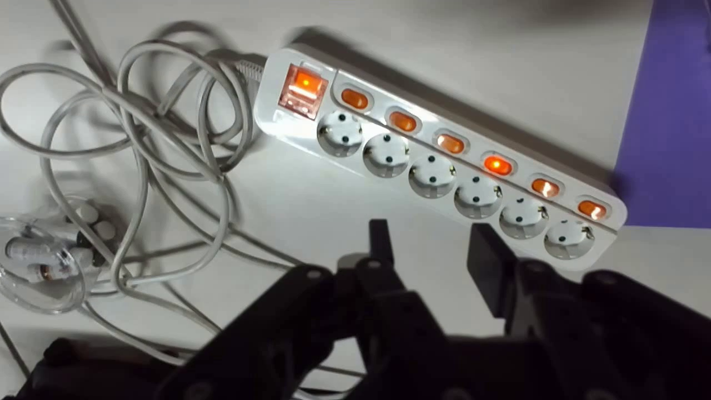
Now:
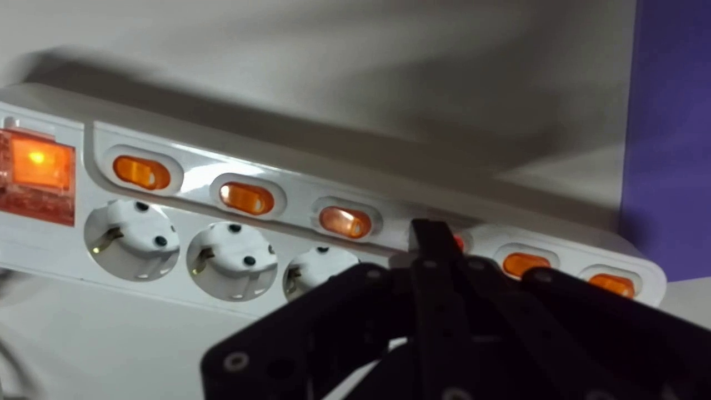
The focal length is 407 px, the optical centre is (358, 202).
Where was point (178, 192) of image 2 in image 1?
[368, 112]
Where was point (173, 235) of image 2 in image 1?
[357, 135]
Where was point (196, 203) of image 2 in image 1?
[375, 120]
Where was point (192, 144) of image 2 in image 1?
[382, 88]
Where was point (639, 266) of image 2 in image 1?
[612, 201]
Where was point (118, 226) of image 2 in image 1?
[325, 127]
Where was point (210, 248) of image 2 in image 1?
[370, 147]
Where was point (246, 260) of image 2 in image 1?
[387, 158]
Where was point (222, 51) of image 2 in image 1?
[401, 40]
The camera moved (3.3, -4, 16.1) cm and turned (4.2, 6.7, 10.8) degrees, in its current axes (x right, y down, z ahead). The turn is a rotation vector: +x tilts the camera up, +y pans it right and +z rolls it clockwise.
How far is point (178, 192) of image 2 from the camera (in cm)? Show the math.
Same point in image 1: (368, 112)
Lens distortion: small
Corrected for the turn = (368, 112) rotated by (-4.2, -6.7, -10.8) degrees = (307, 146)
Disparity in x = 307 - 178 = 129 px
Pixels from centre = 307 - 358 = -51 px
Depth = (focal length · move right - pixels from centre · move ahead) / disparity = (407 · 3.3 - (-51) · 16.1) / 129 = (1343.1 - (-821.1)) / 129 = 2164.2 / 129 = 16.8 cm
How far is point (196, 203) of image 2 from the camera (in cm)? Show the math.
Same point in image 1: (375, 120)
Lens distortion: small
Corrected for the turn = (375, 120) rotated by (-4.2, -6.7, -10.8) degrees = (315, 153)
Disparity in x = 315 - 196 = 119 px
Pixels from centre = 315 - 358 = -43 px
Depth = (focal length · move right - pixels from centre · move ahead) / disparity = (407 · 3.3 - (-43) · 16.1) / 119 = (1343.1 - (-692.3)) / 119 = 2035.4 / 119 = 17.1 cm
